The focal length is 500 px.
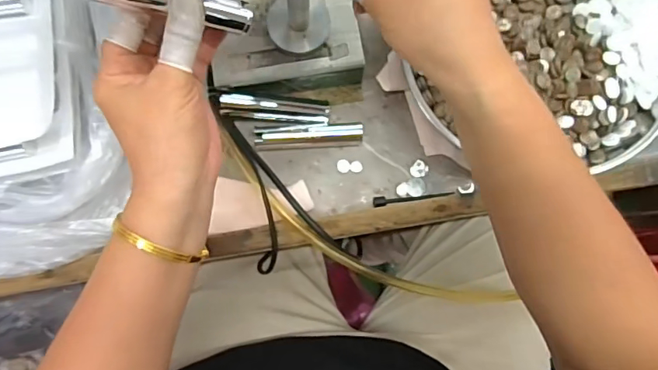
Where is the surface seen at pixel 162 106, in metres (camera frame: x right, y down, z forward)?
(-0.091, -0.043, 0.269)

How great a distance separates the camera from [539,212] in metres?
0.29

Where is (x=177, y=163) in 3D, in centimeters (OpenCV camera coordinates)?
(-8.5, -1.2, 27.6)

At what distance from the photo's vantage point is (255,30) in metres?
0.40

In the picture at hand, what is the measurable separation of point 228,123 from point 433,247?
26.9 cm

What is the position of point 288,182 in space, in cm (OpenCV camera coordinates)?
(-3.5, -0.2, 43.1)

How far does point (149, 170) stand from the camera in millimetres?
274

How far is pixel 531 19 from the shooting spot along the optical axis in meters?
0.43

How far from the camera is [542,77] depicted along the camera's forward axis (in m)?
0.41

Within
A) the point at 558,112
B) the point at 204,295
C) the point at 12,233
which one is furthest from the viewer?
the point at 204,295

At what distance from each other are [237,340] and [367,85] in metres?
0.27

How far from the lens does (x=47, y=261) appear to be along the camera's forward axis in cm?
37.7

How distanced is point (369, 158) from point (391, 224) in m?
0.06

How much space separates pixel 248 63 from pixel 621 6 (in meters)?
0.32

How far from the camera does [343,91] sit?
0.45 metres

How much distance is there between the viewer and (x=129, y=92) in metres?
0.28

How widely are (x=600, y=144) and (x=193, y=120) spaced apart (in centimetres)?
33.9

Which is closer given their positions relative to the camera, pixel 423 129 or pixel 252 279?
pixel 423 129

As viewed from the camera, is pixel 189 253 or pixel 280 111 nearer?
pixel 189 253

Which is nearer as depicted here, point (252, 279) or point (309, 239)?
point (309, 239)

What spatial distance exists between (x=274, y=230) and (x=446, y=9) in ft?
0.71

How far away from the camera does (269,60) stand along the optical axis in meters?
0.40

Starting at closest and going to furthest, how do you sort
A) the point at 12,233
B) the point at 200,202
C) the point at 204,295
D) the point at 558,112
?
the point at 200,202 → the point at 12,233 → the point at 558,112 → the point at 204,295
